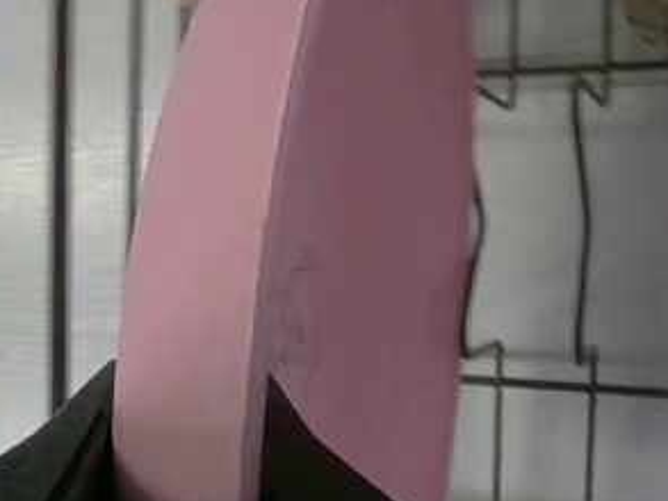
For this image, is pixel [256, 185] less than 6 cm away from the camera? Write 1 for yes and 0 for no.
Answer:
0
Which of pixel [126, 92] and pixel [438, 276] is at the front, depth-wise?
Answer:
Pixel [438, 276]
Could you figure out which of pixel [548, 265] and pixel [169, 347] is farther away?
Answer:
Pixel [548, 265]
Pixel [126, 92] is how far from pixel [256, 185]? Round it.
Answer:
31 cm
